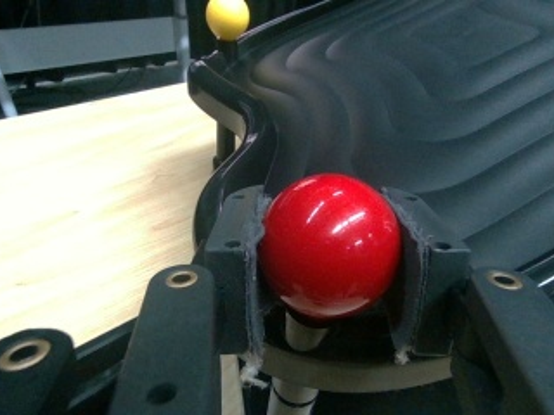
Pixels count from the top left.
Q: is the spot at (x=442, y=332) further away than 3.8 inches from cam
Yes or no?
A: no
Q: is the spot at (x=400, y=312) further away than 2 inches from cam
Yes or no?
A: yes
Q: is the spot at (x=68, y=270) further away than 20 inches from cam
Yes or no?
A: no
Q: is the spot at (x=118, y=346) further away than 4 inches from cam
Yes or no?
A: no
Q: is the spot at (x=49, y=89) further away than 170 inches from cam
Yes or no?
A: no
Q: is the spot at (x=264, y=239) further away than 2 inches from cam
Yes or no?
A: yes
